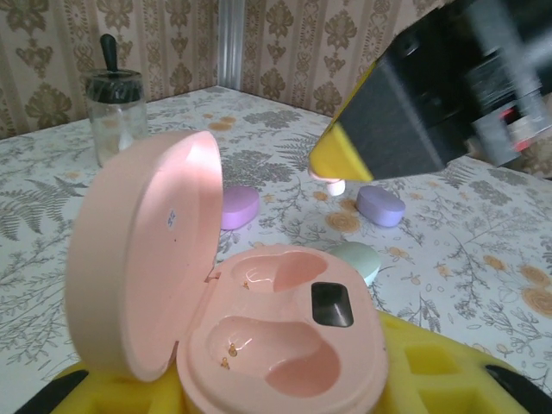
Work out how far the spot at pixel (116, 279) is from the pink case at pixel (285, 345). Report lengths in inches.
1.4 in
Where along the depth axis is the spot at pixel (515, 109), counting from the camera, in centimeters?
12.8 cm
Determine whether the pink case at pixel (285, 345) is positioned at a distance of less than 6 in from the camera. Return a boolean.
true
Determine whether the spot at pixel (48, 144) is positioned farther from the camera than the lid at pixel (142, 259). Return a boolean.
true
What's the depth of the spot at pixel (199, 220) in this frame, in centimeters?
9.1 cm
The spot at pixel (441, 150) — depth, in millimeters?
155 mm
